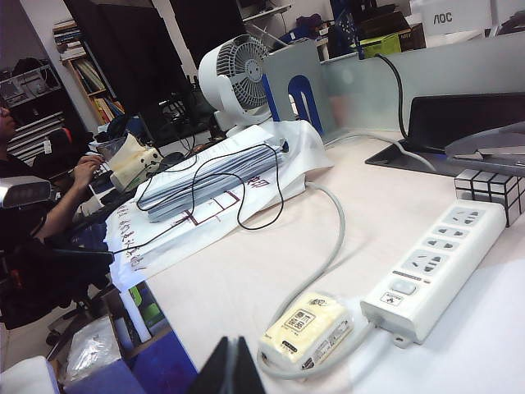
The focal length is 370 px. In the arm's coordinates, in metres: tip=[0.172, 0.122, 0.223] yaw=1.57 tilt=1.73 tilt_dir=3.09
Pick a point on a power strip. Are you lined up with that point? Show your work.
Power strip: pixel (436, 269)
Spot straight below the gripper: below the picture
Gap right in the picture ≈ 0.116 m
Gap up in the picture ≈ 0.227 m
Picture right, in the arm's axes = (cos(yaw), sin(yaw)) = (cos(1.57), sin(1.57)) = (0.001, 1.000)
Picture up, in the arm's axes = (-sin(yaw), cos(yaw)) = (-1.000, 0.001)
Move = gap right * picture right + gap up * picture up = 0.116 * (0.001, 1.000) + 0.227 * (-1.000, 0.001) = (-0.227, 0.116) m
New position = tip + move = (0.172, 0.122) + (-0.227, 0.116) = (-0.055, 0.238) m
Length of the move = sqrt((-0.227)^2 + 0.116^2) = 0.255 m
Lined up (within 0.02 m)? 0.255 >= 0.02, so no
